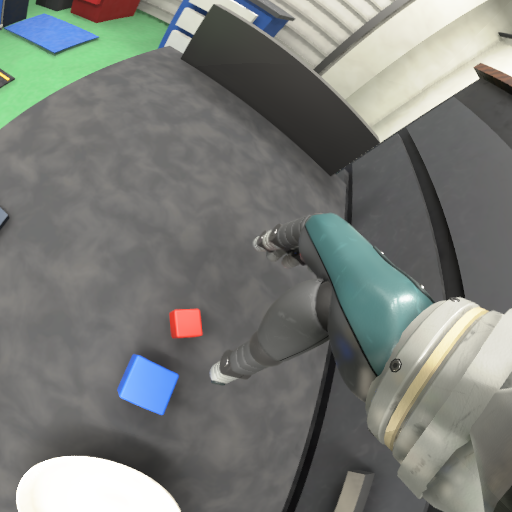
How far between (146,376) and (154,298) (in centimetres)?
10.0

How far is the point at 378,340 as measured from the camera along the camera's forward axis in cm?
6.6

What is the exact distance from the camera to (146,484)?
0.541ft

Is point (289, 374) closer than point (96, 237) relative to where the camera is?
No

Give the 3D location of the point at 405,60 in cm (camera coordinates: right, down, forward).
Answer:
(174.6, -228.3, 183.3)

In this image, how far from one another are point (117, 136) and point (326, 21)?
9.319 ft

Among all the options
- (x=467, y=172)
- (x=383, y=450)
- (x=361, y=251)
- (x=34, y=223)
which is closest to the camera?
(x=361, y=251)

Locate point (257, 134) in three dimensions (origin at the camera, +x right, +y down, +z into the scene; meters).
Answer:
(0.004, -0.285, 0.527)

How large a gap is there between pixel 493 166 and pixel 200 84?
0.686 meters

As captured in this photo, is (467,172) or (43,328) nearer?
(43,328)

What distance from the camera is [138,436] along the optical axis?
0.667 feet

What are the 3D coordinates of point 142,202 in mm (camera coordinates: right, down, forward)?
(-158, -74, 311)

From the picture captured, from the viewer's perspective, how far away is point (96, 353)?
215 mm

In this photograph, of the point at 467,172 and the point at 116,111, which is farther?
the point at 467,172

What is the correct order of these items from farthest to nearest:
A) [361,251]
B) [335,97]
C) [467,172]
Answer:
[335,97], [467,172], [361,251]

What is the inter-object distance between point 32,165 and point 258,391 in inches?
17.82

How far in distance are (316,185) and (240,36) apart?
0.424 meters

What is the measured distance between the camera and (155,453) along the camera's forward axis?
204mm

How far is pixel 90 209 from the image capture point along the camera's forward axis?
0.262m

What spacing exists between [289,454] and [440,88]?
10.915 ft

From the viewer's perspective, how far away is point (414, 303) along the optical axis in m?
0.069

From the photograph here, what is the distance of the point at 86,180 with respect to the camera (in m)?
0.268

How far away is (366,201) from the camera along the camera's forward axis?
0.651 m
